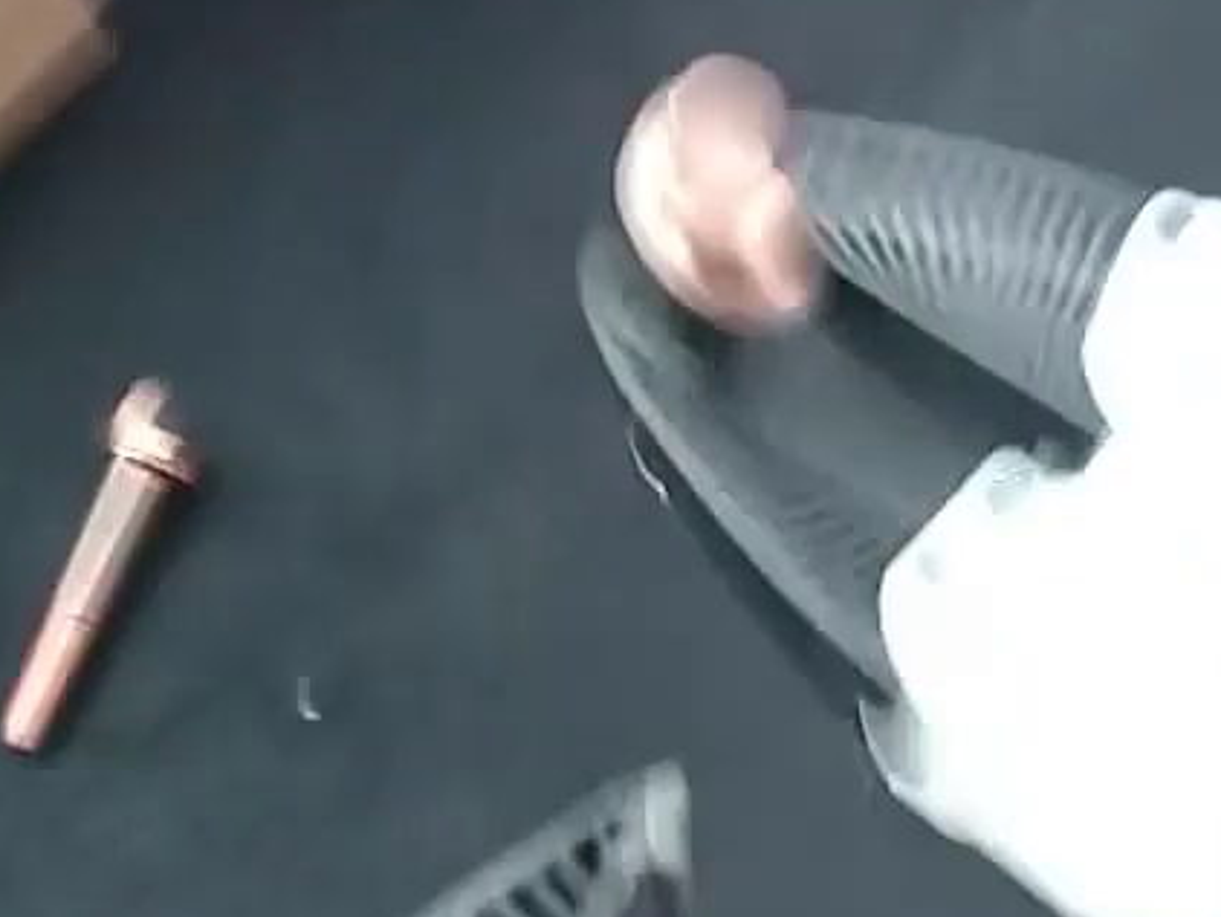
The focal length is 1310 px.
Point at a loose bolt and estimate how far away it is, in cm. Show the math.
Location: (94, 556)
Edges: (42, 748), (166, 412)
Size in pixels = sqrt((166 - 42)^2 + (748 - 412)^2) = 358 px
Actual size: about 7.8 cm
Depth = focal length * actual size / size in pixels = 1310 * 7.8 / 358 = 28.5 cm
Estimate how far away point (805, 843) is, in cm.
29.3
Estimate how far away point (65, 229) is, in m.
0.306
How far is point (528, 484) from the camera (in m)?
0.305
